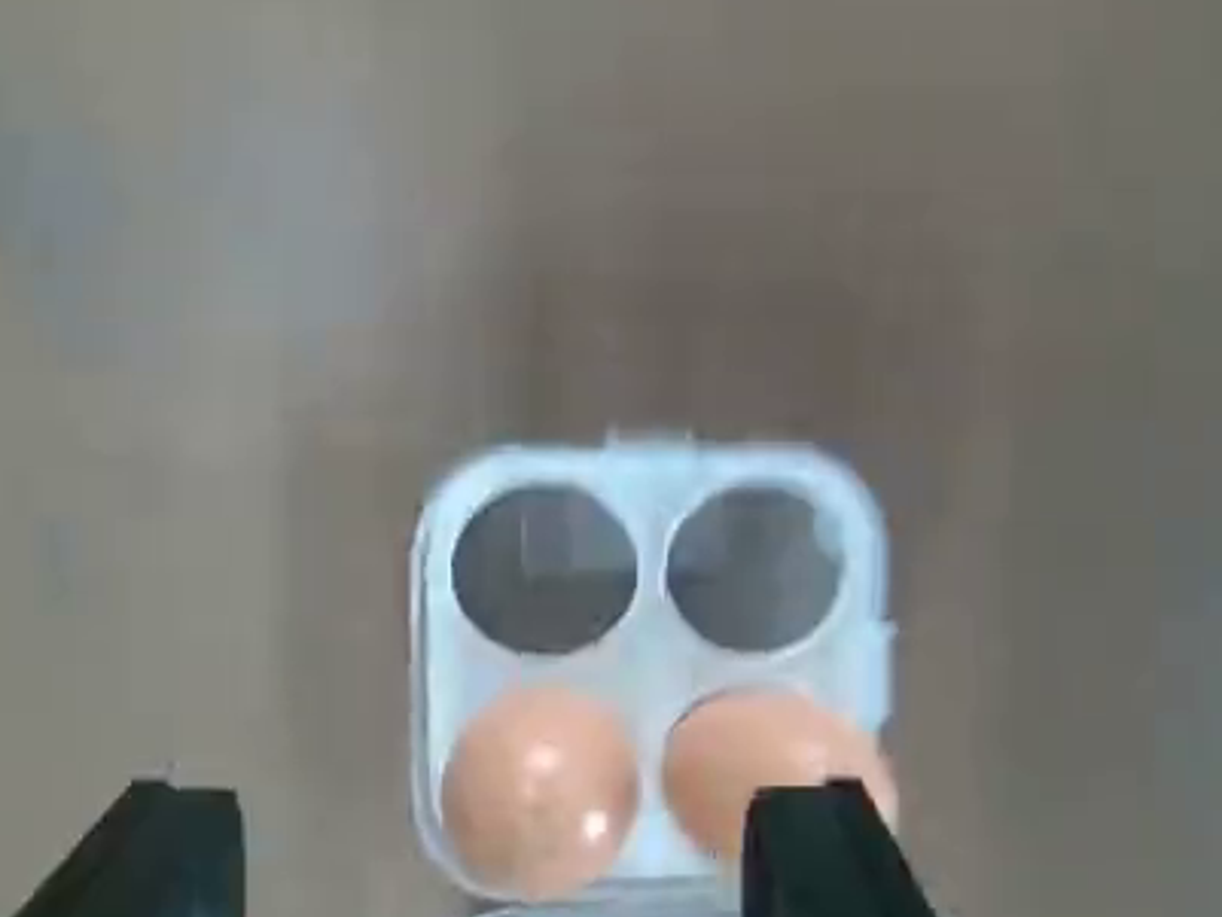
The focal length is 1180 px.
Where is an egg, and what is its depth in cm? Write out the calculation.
Location: (540, 784)
Opposite edges: (540, 686), (540, 897)
Size in the image = 897 - 686 = 211 px
True size ~ 4.2 cm
Depth = focal length * true size / size in the image = 1180 * 4.2 / 211 = 23.5 cm
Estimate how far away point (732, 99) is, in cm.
27.3
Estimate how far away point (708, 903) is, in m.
0.26
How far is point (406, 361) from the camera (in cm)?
27.4
